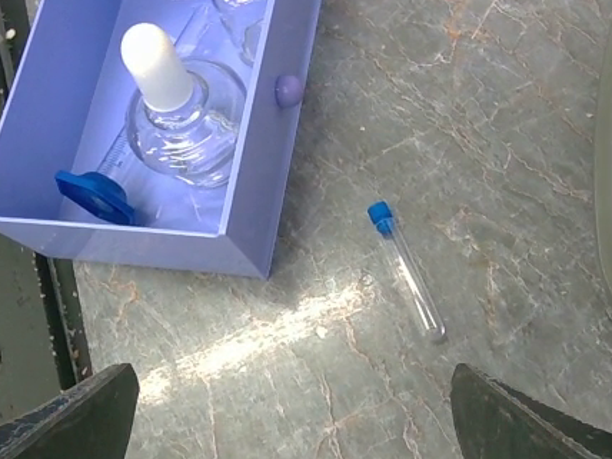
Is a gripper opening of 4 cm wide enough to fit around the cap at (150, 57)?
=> yes
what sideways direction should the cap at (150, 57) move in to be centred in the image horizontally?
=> right
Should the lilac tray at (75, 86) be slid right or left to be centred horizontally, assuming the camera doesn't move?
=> right
